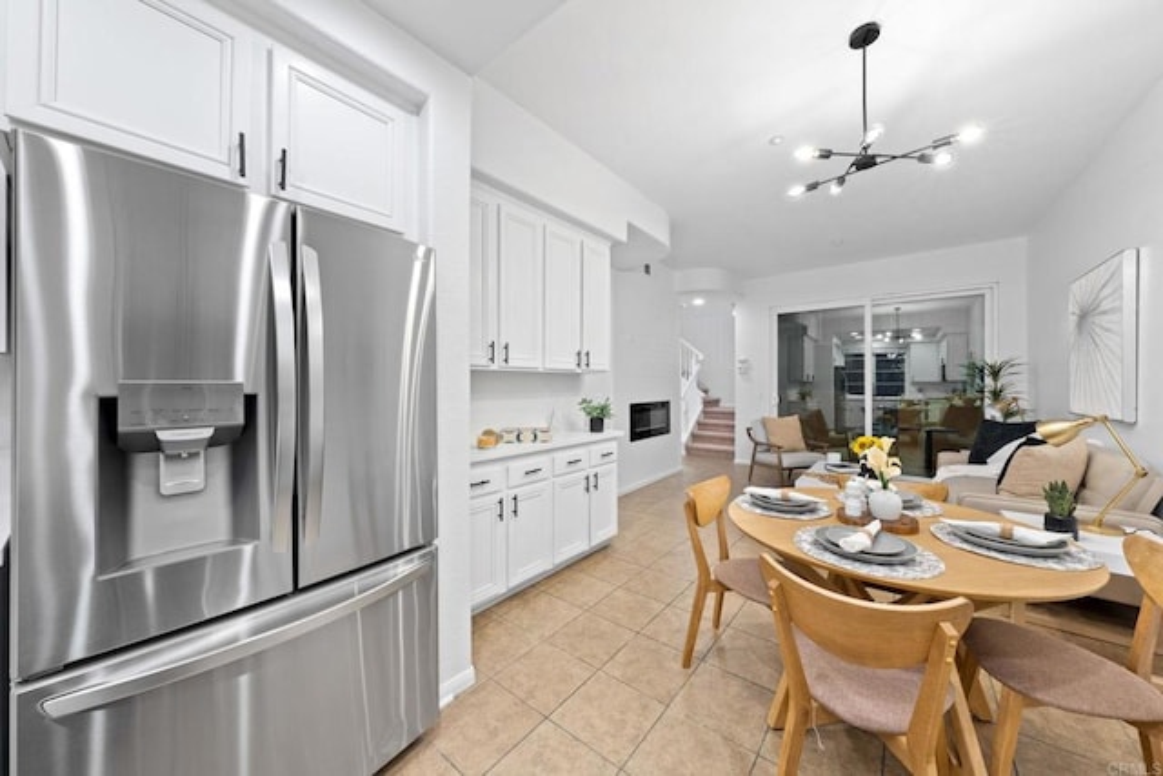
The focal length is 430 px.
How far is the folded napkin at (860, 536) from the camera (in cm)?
141.9
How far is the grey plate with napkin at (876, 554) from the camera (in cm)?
144.7
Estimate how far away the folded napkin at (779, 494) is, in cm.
200.8
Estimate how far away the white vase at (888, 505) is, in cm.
168.1
